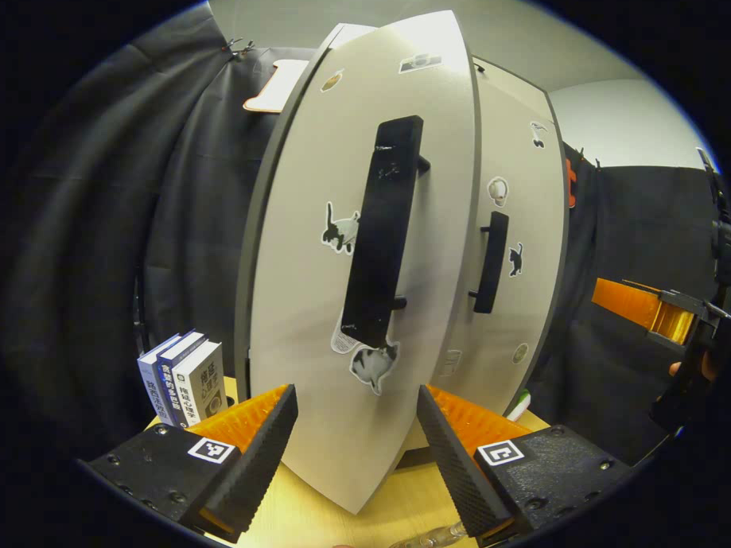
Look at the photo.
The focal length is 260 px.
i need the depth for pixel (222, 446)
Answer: 57 millimeters
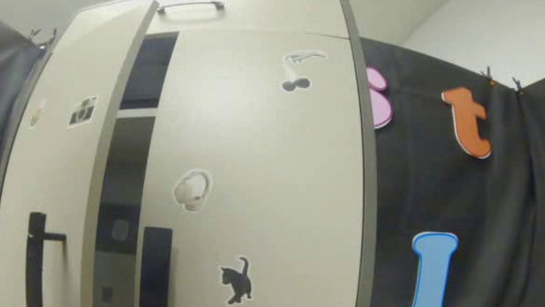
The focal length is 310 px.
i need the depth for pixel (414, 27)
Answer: 1761 millimeters
